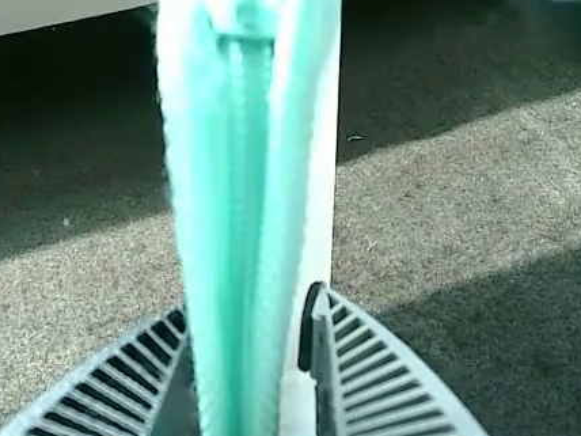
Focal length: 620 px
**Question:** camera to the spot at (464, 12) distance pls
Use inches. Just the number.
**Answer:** 16.6

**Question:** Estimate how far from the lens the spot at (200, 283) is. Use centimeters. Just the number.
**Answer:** 11.8

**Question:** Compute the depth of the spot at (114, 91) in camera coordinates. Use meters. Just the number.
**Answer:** 0.370

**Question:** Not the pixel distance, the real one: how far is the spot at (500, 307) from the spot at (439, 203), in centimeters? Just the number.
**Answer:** 6.3

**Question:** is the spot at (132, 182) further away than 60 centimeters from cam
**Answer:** No

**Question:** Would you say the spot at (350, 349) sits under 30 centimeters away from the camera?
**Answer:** Yes

